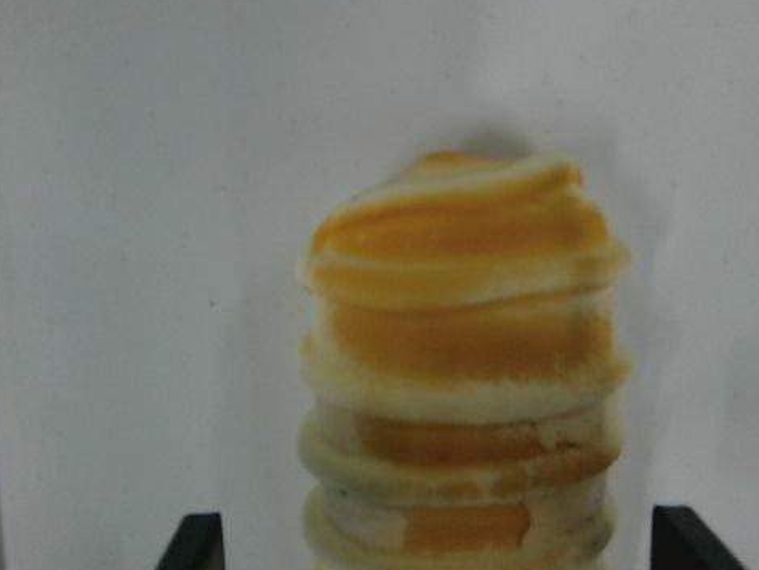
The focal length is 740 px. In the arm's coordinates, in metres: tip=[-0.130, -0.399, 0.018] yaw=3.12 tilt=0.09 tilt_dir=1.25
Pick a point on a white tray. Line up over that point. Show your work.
White tray: pixel (141, 76)
Where the gripper would land: (432, 529)
Gap right in the image ≈ -0.061 m
Gap up in the image ≈ 0.097 m
Image right, in the arm's axes = (cos(yaw), sin(yaw)) = (cos(3.12), sin(3.12)) = (-1.000, 0.022)
Image up, in the arm's axes = (-sin(yaw), cos(yaw)) = (-0.022, -1.000)
Move = gap right × image right + gap up × image up = -0.061 × (-1.000, 0.022) + 0.097 × (-0.022, -1.000) = (0.059, -0.098) m
New position = tip + move = (-0.130, -0.399) + (0.059, -0.098) = (-0.071, -0.497) m
Length of the move = √(0.059² + (-0.098)²) = 0.114 m
Lined up before the move (within 0.02 m)? 0.114 ≥ 0.02, so no
